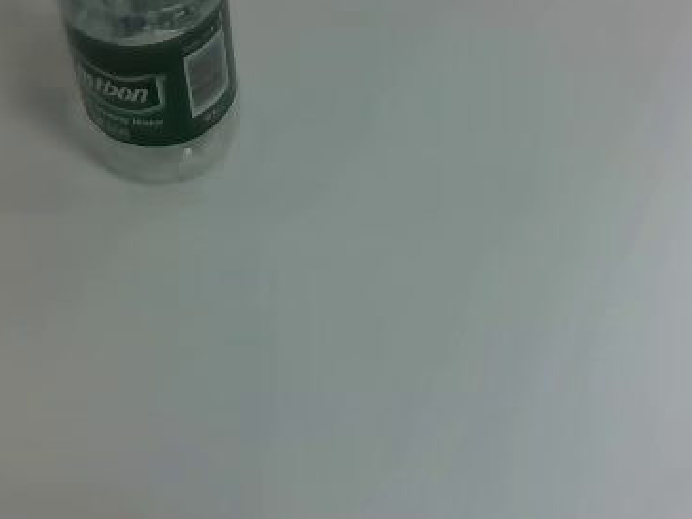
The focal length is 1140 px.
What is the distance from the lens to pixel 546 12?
0.511 m

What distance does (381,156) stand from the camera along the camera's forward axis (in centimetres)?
46.0

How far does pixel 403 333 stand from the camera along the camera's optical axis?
41.0cm

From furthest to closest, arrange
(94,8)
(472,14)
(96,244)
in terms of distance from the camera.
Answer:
(472,14) > (96,244) > (94,8)

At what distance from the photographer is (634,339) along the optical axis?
0.410 metres

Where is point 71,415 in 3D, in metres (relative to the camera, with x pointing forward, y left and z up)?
(0.389, 0.093, -0.053)

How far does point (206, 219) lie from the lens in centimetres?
44.0

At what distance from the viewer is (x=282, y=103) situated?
1.563ft

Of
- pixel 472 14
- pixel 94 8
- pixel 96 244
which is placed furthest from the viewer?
pixel 472 14

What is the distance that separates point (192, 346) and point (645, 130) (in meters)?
0.206

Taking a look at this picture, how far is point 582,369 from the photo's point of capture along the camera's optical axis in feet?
1.319

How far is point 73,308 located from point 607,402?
192mm

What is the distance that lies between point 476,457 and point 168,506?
10.2 centimetres

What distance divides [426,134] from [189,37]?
12.0 cm

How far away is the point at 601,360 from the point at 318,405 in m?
0.102

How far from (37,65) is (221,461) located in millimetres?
204

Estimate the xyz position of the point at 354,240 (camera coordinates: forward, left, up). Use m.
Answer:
(0.434, -0.003, 0.007)

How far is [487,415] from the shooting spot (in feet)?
1.283

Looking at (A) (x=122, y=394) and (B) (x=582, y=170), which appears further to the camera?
(B) (x=582, y=170)

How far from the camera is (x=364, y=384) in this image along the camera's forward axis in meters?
0.397

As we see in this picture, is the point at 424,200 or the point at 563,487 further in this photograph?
the point at 424,200

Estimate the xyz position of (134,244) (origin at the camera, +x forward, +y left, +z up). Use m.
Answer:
(0.432, 0.080, 0.006)
